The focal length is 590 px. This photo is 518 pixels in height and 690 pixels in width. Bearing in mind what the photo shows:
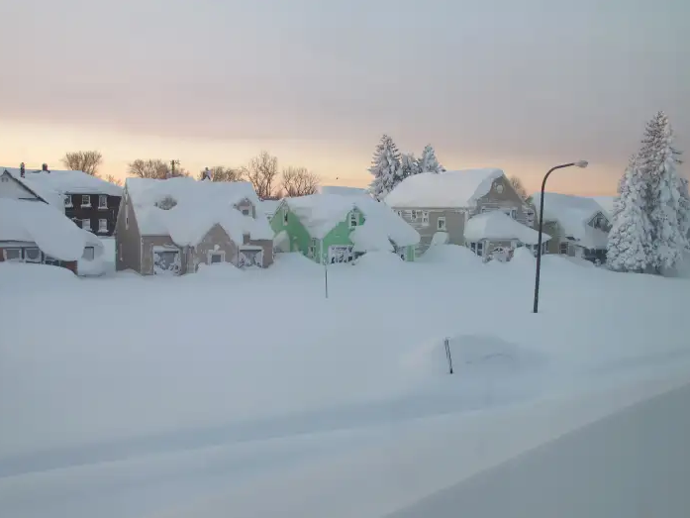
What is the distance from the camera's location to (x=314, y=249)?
38.3m

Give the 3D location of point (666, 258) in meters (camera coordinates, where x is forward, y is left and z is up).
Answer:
(38.77, -21.37, 0.07)

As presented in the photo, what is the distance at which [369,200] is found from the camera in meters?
41.2

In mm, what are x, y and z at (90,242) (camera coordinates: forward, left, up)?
(32139, 13859, 918)

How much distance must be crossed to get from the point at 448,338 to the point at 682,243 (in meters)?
32.9

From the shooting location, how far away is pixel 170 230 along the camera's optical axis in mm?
32736

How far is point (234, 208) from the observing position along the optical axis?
35.4m

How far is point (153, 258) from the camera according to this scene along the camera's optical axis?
32.5 m

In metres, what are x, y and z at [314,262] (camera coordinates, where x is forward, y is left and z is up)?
(36.87, 1.93, -0.25)

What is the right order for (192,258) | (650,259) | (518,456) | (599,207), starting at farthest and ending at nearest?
1. (599,207)
2. (650,259)
3. (192,258)
4. (518,456)

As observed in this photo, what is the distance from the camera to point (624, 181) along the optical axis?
40.5 m

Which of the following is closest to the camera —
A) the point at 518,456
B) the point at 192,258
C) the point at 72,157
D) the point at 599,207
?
the point at 518,456

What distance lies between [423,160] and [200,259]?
34.8 metres

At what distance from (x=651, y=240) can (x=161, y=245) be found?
31.6 meters

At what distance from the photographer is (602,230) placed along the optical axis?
149 ft

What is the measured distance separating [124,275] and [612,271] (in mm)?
30890

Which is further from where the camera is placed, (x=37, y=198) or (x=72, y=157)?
(x=72, y=157)

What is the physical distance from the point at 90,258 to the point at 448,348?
2989 cm

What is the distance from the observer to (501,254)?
138 ft

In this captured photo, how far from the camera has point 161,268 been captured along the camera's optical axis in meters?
32.7

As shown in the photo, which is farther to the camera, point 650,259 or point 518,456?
point 650,259

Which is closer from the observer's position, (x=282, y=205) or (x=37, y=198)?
(x=37, y=198)

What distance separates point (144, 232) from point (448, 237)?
22143 mm
